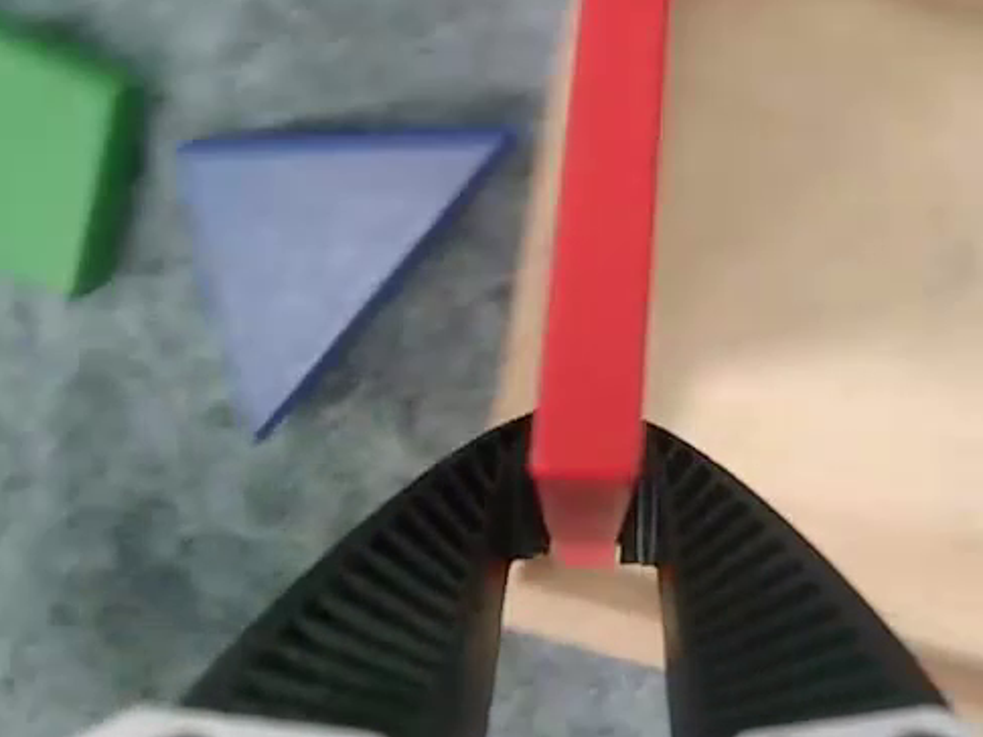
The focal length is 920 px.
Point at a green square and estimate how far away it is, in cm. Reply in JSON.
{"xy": [53, 150], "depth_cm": 13.8}
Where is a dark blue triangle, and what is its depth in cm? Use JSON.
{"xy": [317, 231], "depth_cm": 13.7}
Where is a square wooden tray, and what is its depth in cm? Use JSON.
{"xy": [935, 282], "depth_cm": 13.6}
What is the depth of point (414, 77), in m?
0.135
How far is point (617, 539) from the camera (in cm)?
11.2
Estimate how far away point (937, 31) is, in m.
0.123
